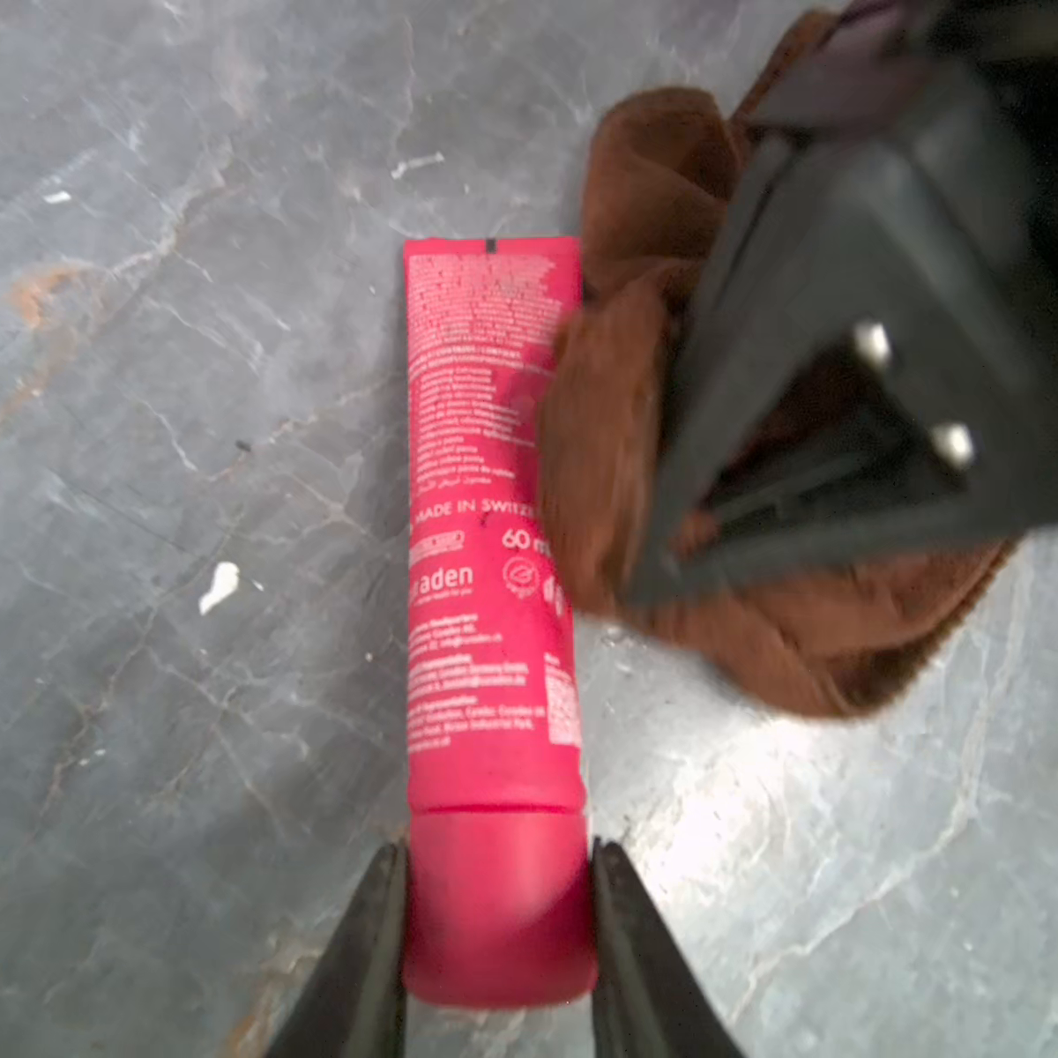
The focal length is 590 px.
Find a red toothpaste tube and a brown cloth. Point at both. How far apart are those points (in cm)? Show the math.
Red toothpaste tube: pixel (498, 831), depth ≈ 8.2 cm
Brown cloth: pixel (822, 641), depth ≈ 12.9 cm
Gap across the image ≈ 7.3 cm
Depth gap = 12.9 - 8.2 = 4.7 cm
Distance = √(gap across the image² + depth gap²) = √(7.3² + 4.7²) = 8.7 cm
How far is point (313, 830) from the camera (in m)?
0.123
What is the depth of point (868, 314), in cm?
8.0
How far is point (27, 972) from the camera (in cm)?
11.3
